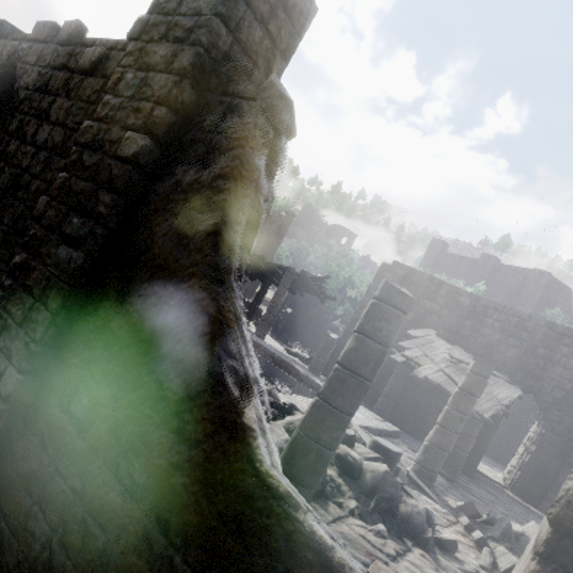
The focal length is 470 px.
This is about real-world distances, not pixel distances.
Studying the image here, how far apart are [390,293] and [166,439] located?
3.66 meters

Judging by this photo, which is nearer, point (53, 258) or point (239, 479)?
point (239, 479)

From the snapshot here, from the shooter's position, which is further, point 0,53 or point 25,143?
point 0,53

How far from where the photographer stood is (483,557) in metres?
8.74

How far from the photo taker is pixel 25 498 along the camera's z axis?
447 centimetres

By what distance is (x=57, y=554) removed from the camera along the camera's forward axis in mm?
4068

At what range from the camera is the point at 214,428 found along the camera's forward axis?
364 cm

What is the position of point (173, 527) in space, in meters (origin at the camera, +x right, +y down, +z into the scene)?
(-0.90, 1.89, 3.61)

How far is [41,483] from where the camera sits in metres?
4.42

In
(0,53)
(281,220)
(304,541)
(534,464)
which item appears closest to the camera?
(304,541)

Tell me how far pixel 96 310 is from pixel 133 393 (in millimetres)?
1150

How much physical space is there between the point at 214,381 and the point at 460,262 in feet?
150

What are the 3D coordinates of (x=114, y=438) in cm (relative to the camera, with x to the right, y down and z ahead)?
(-158, 138, 408)

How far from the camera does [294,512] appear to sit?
358cm

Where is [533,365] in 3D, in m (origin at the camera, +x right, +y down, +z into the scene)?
(9.77, 3.19, 20.75)

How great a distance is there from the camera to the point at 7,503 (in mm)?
4562

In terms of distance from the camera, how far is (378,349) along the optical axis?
6307 millimetres

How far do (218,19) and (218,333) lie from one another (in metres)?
3.33

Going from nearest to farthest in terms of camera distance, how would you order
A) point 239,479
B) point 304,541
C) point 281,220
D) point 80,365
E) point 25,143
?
point 304,541
point 239,479
point 80,365
point 25,143
point 281,220

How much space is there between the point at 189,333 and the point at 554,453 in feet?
65.1

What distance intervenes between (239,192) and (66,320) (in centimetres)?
235

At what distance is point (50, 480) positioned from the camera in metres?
4.30

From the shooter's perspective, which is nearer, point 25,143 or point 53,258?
point 53,258
